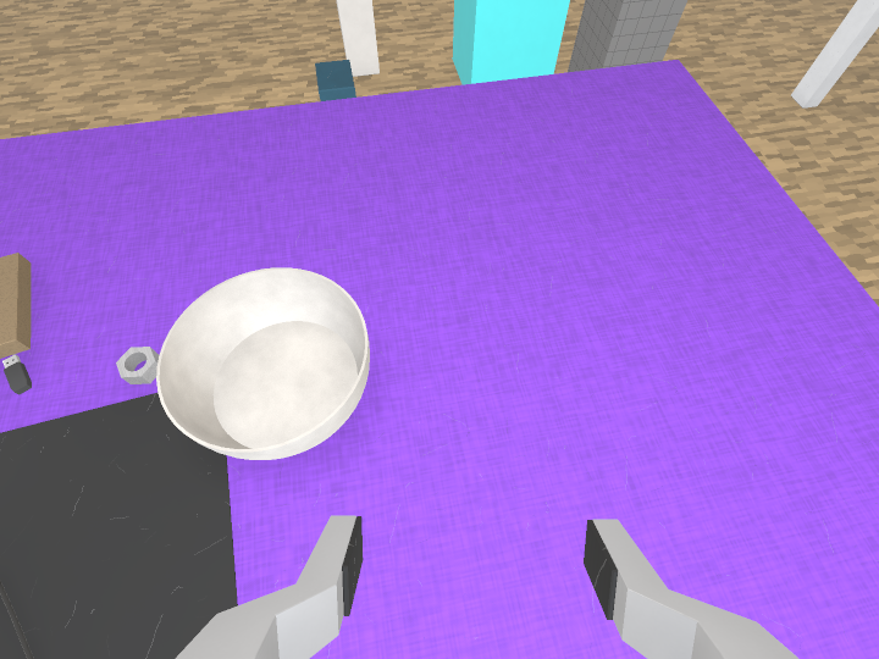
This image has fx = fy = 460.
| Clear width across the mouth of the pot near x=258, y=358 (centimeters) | 16.7 cm |
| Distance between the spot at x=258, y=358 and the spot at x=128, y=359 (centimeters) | 12.3 cm |
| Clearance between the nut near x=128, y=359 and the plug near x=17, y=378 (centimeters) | 8.5 cm |
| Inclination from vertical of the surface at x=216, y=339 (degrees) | 21° |
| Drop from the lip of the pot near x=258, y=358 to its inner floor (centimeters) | 6.5 cm |
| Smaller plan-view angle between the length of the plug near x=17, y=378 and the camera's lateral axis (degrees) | 51° |
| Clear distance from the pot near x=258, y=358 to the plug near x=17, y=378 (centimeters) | 16.7 cm |
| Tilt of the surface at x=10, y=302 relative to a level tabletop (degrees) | 2° |
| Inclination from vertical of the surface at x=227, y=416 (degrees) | 90° |
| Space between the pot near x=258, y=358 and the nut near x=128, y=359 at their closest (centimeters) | 5.0 cm |
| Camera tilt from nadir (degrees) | 30° |
